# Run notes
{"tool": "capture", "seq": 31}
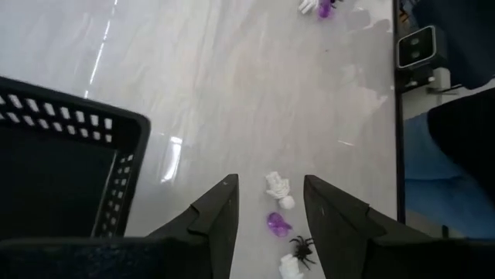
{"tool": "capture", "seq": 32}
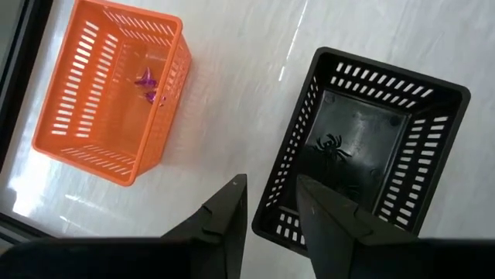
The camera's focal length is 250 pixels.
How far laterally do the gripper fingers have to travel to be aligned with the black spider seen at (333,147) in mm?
Right by 70 mm.

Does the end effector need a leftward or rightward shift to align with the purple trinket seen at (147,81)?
Left.

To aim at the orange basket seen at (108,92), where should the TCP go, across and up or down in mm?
Left by 171 mm, then up by 12 mm.

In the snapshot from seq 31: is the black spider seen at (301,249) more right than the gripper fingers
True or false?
True.

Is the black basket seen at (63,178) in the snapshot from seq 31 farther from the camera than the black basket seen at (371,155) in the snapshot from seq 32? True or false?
False.

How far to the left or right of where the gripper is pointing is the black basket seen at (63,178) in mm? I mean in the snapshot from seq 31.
Left by 128 mm.

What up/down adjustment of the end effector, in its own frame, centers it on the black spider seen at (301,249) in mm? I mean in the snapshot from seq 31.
Down by 113 mm.

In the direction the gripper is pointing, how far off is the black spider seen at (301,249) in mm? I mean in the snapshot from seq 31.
Approx. 82 mm.

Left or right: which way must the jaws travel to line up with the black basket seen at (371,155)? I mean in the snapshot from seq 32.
Right.

